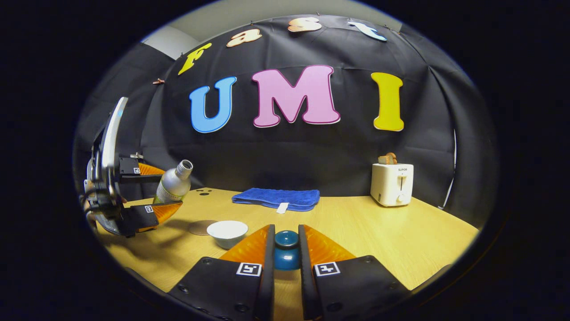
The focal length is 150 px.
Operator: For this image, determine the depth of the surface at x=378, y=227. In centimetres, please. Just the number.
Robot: 26.4
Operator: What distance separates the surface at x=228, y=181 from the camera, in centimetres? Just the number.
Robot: 74.0
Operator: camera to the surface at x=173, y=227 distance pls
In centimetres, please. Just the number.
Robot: 26.9
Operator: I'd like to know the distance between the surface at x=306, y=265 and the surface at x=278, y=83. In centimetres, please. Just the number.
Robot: 66.6
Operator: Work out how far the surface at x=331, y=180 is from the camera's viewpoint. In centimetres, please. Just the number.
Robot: 58.7
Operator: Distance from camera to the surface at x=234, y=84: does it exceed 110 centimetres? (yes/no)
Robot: No.
